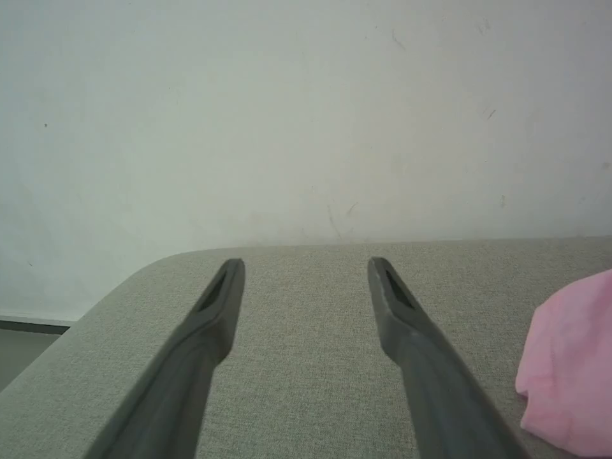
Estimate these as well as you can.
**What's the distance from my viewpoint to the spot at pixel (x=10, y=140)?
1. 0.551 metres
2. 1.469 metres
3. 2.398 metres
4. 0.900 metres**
1.

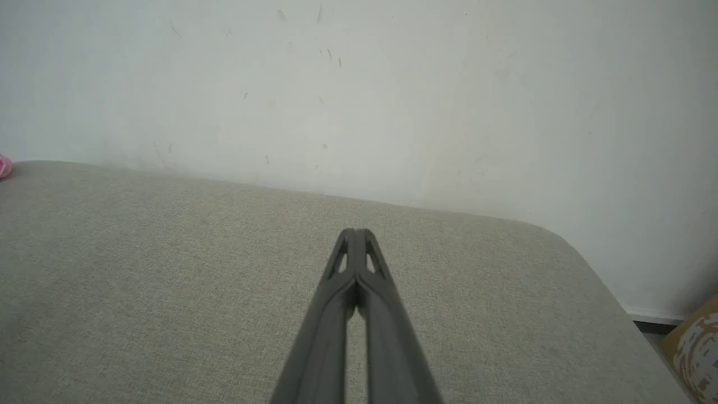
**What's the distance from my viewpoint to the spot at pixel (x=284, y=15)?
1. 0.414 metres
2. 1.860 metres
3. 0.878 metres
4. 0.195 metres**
1.

